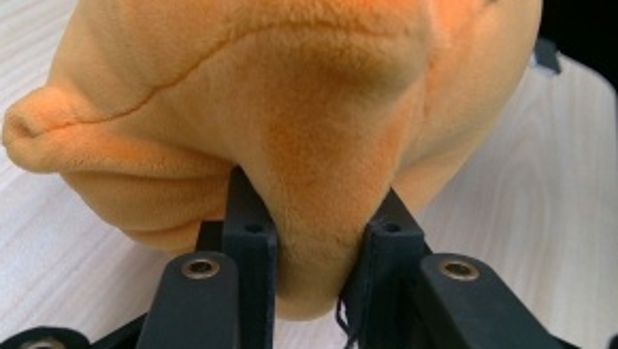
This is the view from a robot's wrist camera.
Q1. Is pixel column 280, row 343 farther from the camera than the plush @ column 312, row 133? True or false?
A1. True.

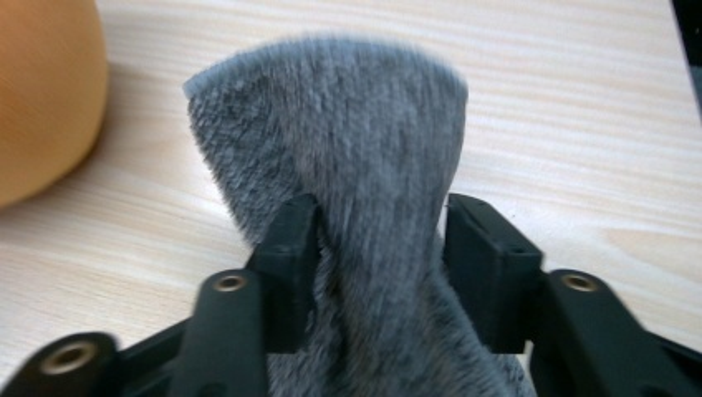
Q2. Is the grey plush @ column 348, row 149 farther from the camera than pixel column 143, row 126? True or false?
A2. False.

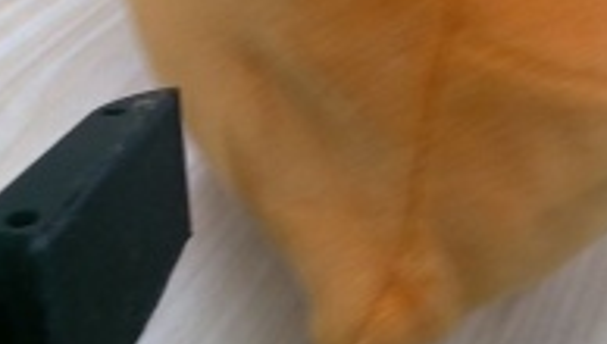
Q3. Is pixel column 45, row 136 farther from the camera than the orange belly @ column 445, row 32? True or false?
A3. True.

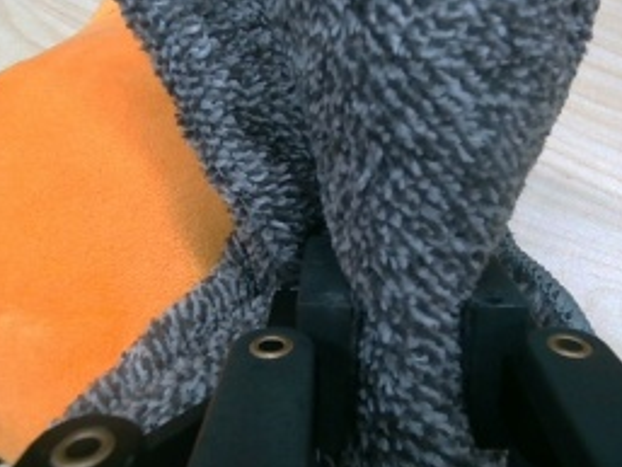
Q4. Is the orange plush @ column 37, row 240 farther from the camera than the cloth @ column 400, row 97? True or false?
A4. True.

